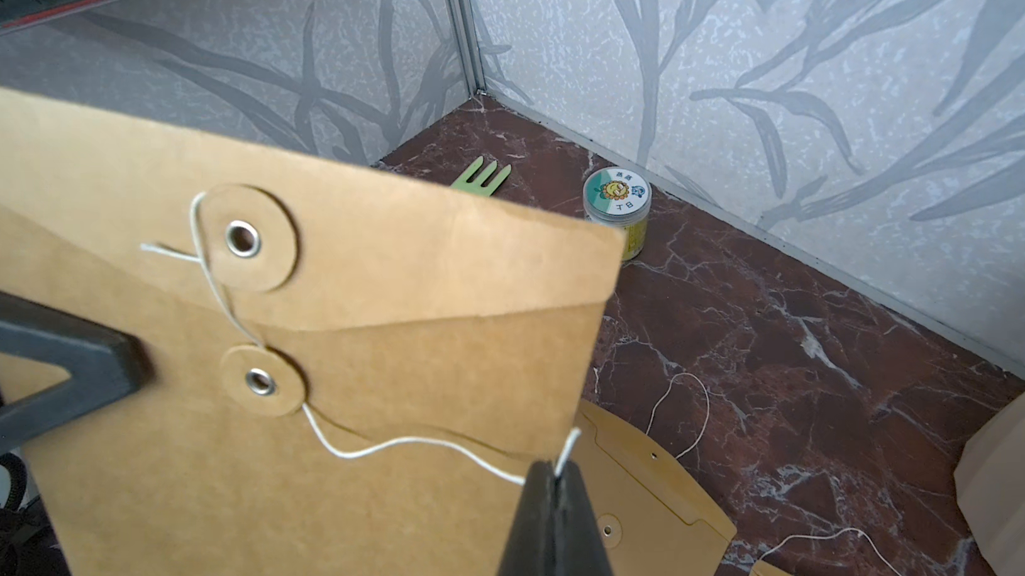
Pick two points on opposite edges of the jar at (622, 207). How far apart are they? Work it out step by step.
True span ≈ 9.6 cm
Edge pixels: (593, 173), (645, 233)
Apparent span = √((645 - 593)² + (233 - 173)²) = 79 px
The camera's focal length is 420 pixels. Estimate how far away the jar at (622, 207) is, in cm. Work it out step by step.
Distance from the camera = focal length × true span / apparent span = 420 × 9.6 / 79 = 51.0 cm
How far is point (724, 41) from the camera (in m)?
0.50
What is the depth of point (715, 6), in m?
0.48
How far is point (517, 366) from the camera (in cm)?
10.6
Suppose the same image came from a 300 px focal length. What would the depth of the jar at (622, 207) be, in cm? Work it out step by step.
Distance from the camera = focal length × true span / apparent span = 300 × 9.6 / 79 = 36.5 cm
